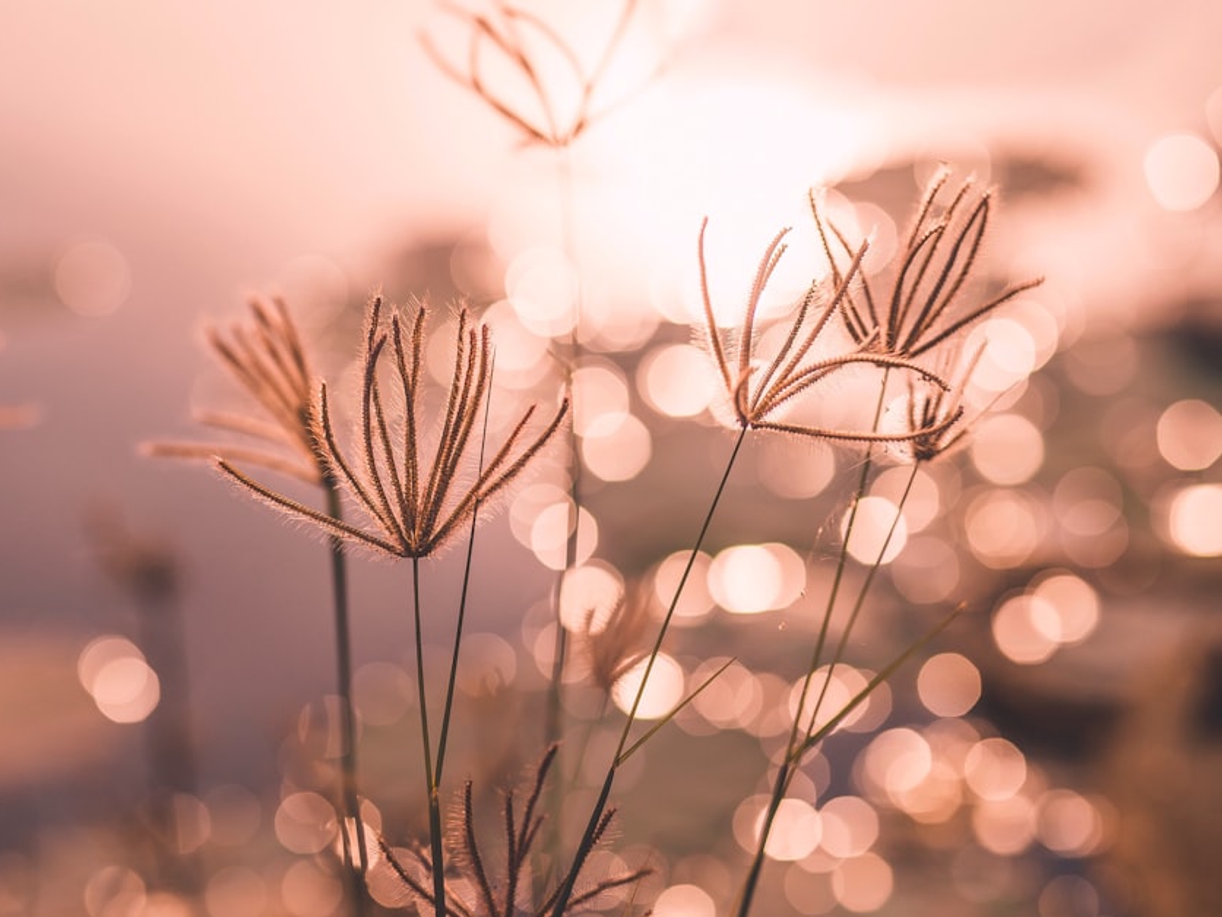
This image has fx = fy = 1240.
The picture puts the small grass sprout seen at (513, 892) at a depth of 35.0 centimetres.
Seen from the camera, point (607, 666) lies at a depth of 47.6 centimetres.
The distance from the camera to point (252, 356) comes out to 39.5 centimetres.
